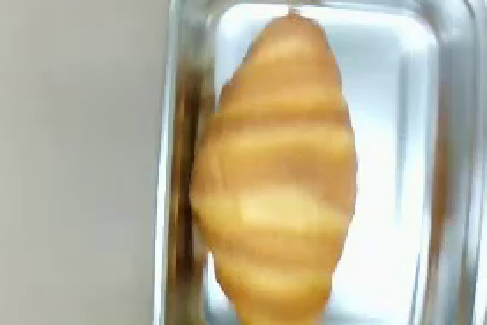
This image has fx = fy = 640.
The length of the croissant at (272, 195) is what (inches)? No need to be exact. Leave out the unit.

5

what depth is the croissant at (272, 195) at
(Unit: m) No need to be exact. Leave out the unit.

0.24

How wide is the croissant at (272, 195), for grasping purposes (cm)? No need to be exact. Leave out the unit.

7

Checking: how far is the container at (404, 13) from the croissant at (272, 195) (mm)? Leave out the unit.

113

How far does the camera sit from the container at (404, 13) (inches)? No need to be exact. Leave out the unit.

11

